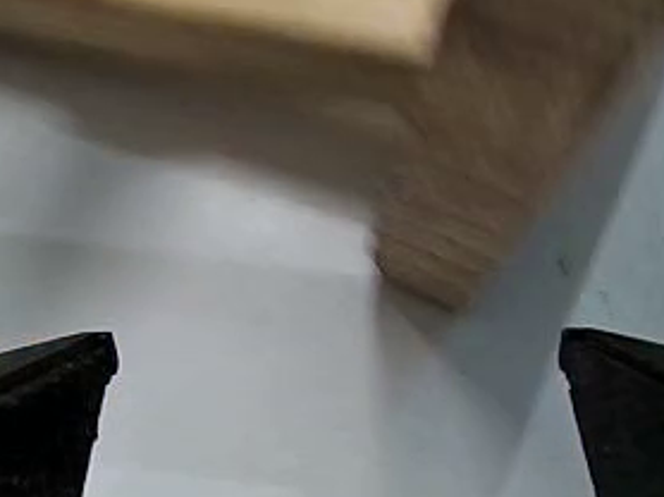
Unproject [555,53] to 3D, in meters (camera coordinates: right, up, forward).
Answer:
(0.027, 0.024, 0.091)

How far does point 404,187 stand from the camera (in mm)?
130

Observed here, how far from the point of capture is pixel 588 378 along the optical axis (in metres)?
0.091

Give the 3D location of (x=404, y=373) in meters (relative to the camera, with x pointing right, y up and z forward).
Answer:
(0.014, -0.025, 0.142)

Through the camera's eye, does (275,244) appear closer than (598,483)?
No

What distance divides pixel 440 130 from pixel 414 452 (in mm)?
60

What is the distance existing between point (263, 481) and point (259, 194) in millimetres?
63

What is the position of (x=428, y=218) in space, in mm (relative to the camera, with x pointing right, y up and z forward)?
(17, 5, 132)

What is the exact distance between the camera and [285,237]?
0.157 meters

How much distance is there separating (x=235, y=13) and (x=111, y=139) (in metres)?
0.041

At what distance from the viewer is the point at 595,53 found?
0.089 m

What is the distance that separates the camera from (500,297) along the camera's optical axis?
0.150 metres

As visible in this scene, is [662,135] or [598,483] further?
[662,135]

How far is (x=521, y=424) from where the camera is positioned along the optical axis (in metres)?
0.137

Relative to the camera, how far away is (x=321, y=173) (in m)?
0.164

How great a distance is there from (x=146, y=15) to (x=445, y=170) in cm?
8.3

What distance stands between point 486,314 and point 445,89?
58 mm

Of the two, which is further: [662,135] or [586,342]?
[662,135]

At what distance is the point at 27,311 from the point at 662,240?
13.5 centimetres

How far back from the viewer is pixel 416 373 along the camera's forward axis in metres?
0.141

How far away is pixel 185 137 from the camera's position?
17.0 centimetres
